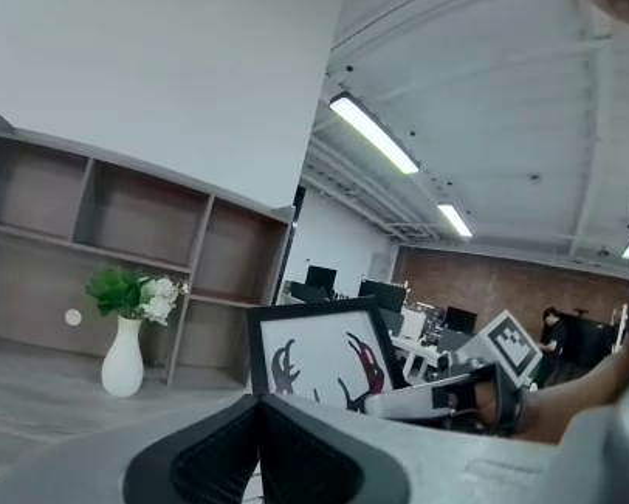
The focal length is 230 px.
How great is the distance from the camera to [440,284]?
4994mm

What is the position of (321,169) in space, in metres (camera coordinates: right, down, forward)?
(0.140, -1.374, 3.904)

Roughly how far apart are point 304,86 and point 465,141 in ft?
7.38

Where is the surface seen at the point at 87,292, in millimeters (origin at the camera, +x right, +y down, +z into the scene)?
(-477, 75, 347)

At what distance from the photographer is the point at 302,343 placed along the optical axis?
8.43 inches

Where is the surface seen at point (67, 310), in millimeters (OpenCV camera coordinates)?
(-684, 151, 417)

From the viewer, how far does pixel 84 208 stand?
0.40 metres

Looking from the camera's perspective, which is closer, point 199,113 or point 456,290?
point 199,113

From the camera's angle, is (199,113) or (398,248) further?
(398,248)

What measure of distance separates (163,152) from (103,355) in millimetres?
660

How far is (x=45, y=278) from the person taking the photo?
1.233ft

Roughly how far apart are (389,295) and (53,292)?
293.5 centimetres

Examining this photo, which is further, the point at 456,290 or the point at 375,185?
the point at 456,290

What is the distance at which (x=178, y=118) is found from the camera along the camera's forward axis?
2.000 feet

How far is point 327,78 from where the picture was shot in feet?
6.43

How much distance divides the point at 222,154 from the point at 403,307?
2.52 m

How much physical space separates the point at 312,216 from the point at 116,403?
4.28 meters

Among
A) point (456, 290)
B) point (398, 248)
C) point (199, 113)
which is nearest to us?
point (199, 113)

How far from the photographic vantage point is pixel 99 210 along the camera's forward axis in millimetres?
477

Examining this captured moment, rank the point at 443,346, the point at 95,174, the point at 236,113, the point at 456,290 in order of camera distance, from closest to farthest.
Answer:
the point at 95,174
the point at 236,113
the point at 443,346
the point at 456,290

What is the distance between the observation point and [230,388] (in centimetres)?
62.1

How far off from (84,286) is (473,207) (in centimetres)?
468.1

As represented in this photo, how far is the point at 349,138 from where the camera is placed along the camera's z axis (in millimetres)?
2867
